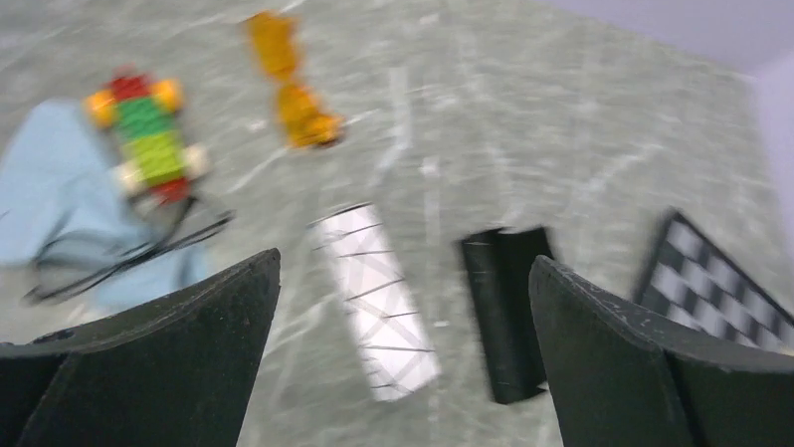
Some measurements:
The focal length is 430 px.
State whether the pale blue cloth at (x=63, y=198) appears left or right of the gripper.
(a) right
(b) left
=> b
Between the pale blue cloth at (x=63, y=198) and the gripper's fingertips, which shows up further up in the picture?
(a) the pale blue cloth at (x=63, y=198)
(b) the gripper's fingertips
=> a
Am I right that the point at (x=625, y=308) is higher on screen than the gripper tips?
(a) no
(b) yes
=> a
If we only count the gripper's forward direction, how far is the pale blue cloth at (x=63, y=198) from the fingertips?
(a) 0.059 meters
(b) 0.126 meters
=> b
